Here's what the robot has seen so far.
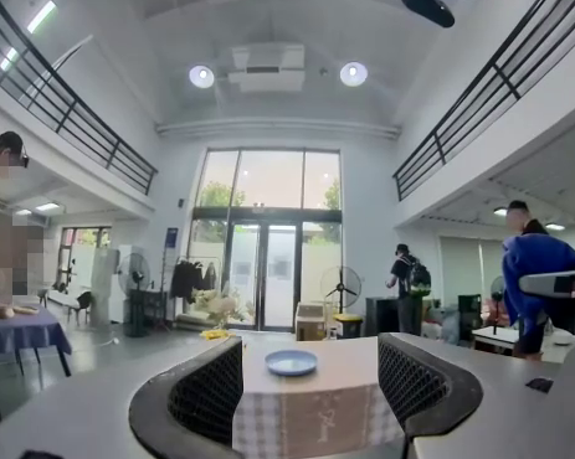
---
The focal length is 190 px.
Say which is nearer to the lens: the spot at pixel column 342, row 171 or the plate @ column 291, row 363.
The plate @ column 291, row 363.

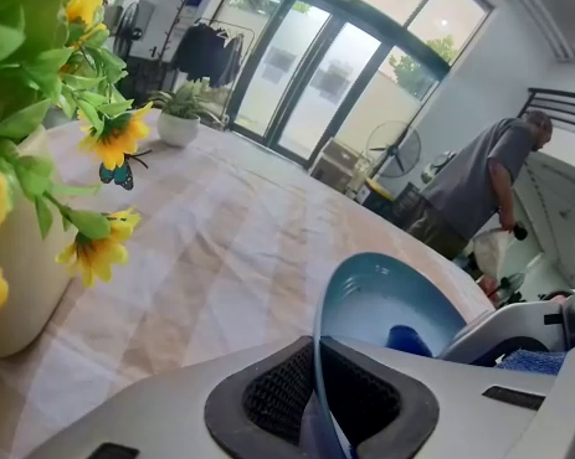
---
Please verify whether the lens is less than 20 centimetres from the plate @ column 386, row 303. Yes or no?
Yes.

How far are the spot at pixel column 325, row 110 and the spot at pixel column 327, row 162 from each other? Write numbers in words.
One hundred four centimetres.

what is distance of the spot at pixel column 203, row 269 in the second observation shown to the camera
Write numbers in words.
Thirteen centimetres.

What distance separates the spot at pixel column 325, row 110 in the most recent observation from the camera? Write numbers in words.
Two hundred sixty-one centimetres.

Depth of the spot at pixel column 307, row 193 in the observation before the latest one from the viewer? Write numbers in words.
Four hundred forty-three centimetres.

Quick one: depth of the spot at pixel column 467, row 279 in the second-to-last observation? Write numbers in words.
Three hundred thirty-eight centimetres.

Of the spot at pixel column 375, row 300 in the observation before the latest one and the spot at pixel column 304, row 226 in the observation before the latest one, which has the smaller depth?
The spot at pixel column 375, row 300 in the observation before the latest one.

